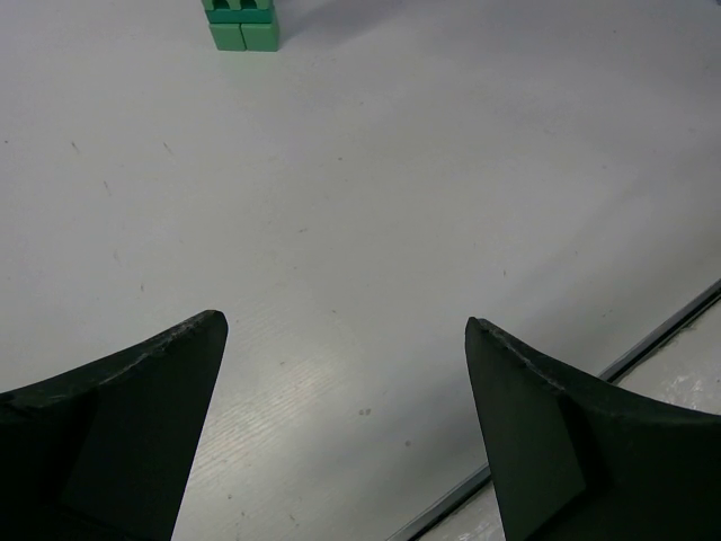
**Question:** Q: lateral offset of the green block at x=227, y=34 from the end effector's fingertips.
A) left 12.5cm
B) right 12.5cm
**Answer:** A)

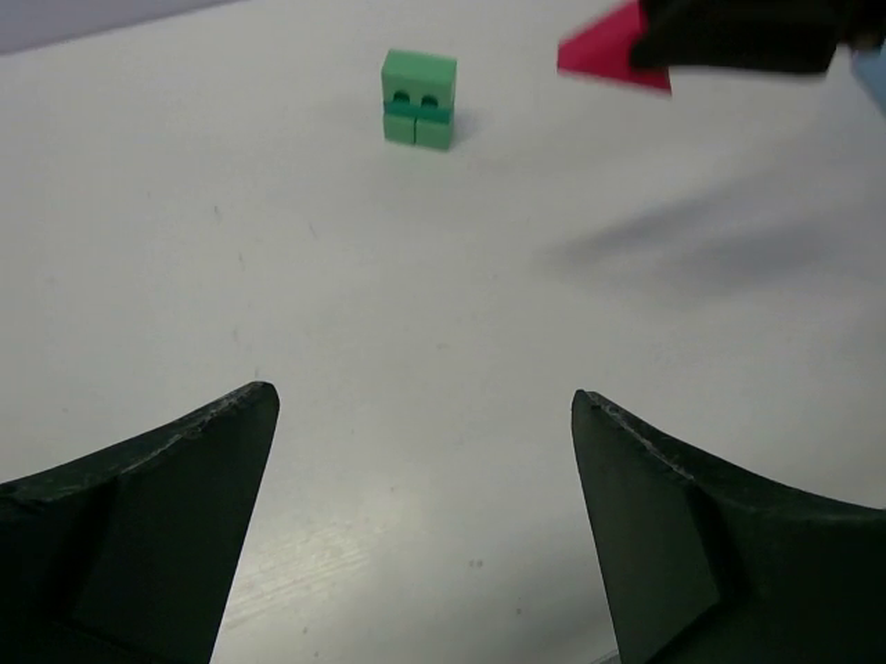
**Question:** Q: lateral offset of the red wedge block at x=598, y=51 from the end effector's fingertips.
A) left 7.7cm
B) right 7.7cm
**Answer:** B)

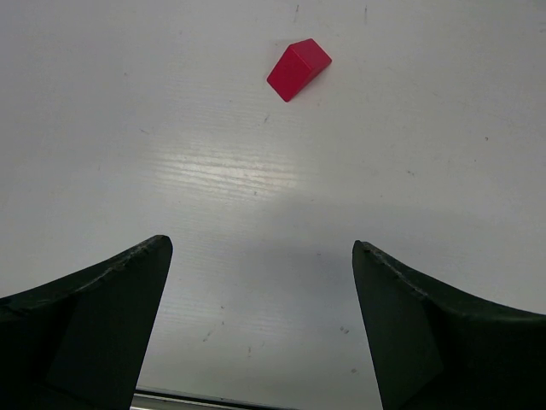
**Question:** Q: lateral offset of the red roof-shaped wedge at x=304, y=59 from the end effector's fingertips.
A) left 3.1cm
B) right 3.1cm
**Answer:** B)

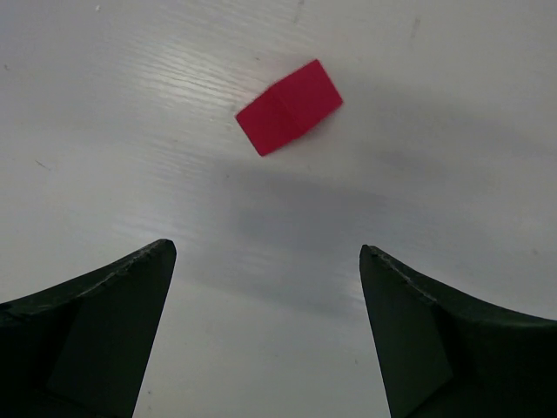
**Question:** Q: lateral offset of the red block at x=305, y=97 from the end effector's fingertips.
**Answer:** Right 2.0cm

